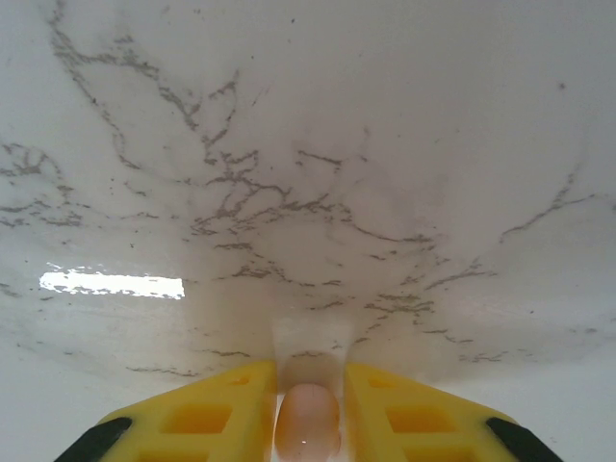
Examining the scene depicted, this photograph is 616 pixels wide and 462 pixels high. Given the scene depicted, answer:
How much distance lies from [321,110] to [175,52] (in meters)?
0.025

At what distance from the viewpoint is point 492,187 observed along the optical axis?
7.2 centimetres

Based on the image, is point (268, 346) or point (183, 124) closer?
point (183, 124)

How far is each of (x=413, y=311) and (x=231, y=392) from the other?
0.042 metres

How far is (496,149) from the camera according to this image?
0.068 m

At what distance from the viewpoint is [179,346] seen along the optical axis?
87mm

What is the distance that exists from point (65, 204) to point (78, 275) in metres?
0.016

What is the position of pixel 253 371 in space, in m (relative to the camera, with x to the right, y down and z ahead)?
(-0.012, 0.031, 0.083)

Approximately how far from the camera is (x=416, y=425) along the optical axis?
71mm

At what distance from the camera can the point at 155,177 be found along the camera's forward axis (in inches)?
2.73

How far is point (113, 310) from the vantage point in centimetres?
8.2

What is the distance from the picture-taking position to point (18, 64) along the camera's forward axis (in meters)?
0.060

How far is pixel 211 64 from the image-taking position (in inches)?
2.41

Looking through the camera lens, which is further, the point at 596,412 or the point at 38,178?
the point at 596,412

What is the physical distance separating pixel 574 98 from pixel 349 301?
0.057 meters

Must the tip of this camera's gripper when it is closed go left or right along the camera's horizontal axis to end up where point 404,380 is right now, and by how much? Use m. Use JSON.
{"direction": "right", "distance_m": 0.019}

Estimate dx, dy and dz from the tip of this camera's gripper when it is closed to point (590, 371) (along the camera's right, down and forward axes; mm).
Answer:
(70, 0, 0)

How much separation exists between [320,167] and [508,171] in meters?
0.036

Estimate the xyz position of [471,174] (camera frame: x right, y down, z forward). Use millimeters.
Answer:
(30, -11, 70)

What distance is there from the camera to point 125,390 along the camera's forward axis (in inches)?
3.66

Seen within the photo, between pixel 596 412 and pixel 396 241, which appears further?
pixel 596 412

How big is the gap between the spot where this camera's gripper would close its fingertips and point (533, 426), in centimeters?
6.4

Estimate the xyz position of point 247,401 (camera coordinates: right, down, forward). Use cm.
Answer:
(-1.2, 3.2, 7.0)

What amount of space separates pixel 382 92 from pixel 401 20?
0.44 inches

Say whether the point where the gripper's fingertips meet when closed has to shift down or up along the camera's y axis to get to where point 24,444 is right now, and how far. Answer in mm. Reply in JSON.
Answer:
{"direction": "down", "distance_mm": 22}
